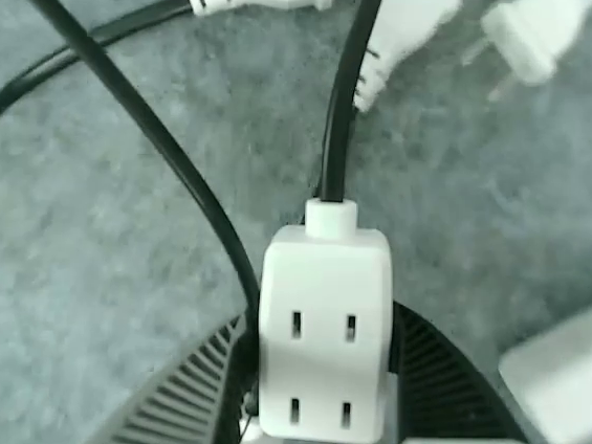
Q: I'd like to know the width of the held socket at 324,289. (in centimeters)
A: I'd estimate 3.1 cm.
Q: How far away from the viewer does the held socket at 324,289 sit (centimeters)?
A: The depth is 10.8 cm.
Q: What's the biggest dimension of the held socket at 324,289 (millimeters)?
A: It measures roughly 56 mm.
